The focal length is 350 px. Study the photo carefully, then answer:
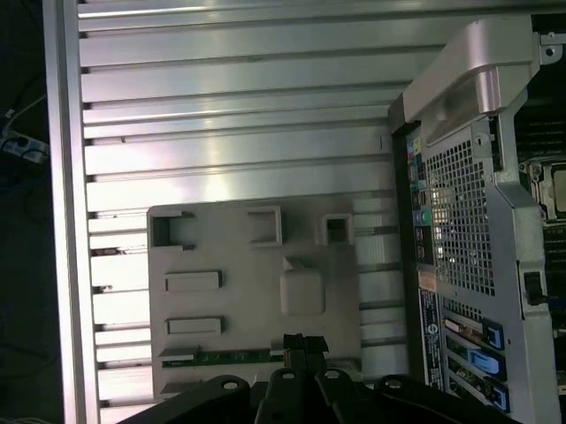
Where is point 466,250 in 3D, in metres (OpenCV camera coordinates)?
(0.141, 0.025, 0.265)

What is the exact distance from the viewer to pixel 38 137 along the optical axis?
1.17 m

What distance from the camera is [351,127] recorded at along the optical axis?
380 mm

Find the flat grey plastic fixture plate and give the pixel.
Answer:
(240,301)

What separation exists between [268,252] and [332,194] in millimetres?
92

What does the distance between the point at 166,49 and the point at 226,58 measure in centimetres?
6.6

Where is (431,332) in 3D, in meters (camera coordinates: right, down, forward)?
(0.153, 0.118, 0.356)

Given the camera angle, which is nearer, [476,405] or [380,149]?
[476,405]

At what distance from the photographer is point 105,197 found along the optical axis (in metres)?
0.37

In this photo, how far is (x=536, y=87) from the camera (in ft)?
1.07

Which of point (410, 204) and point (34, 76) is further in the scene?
point (34, 76)

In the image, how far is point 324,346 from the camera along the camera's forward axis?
149 mm

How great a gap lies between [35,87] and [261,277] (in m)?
1.26

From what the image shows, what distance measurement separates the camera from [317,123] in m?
0.38

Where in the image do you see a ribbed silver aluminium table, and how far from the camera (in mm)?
[222, 106], 378 mm

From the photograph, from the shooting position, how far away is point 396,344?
37.2cm

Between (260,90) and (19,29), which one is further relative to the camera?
(19,29)

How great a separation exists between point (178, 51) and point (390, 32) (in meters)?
0.23

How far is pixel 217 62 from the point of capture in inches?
14.95
